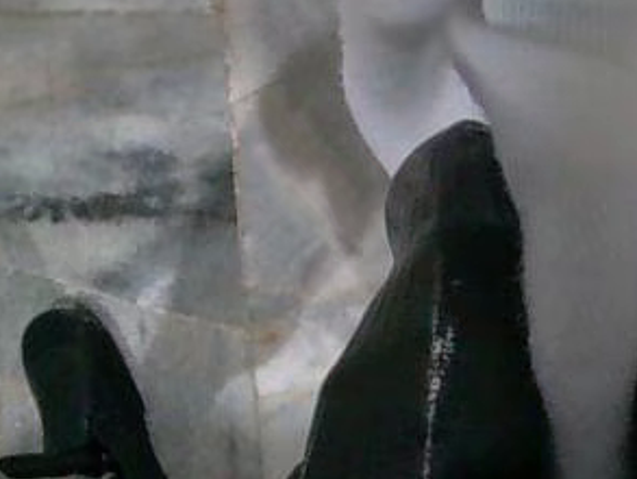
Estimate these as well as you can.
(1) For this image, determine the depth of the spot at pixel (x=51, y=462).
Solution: About 62.6 centimeters
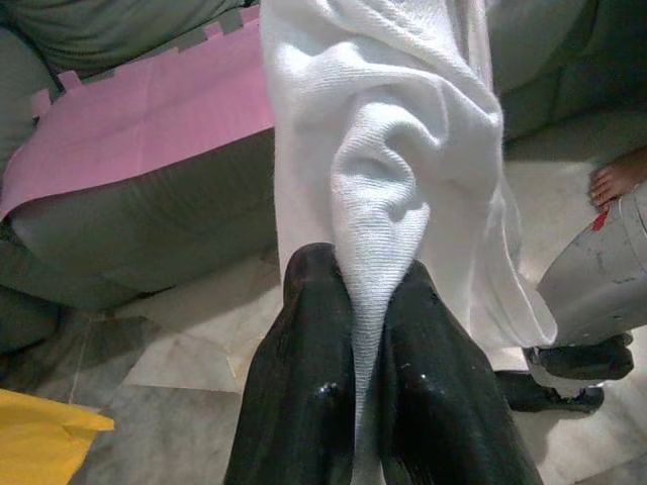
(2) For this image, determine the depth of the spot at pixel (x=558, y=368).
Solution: About 43.6 centimeters
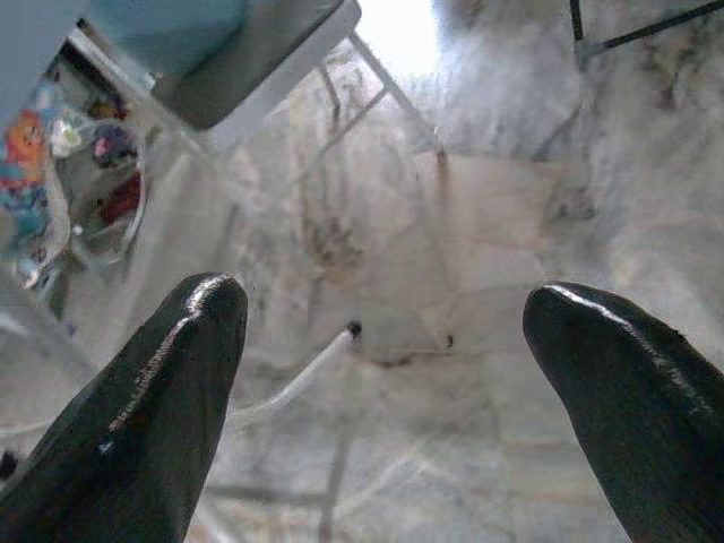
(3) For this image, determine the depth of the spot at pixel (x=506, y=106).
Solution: About 104.0 centimeters
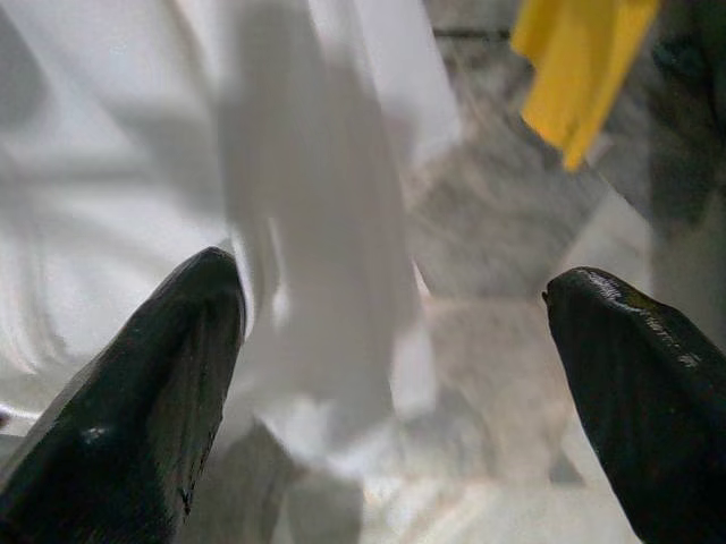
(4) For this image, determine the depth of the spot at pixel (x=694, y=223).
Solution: About 91.4 centimeters
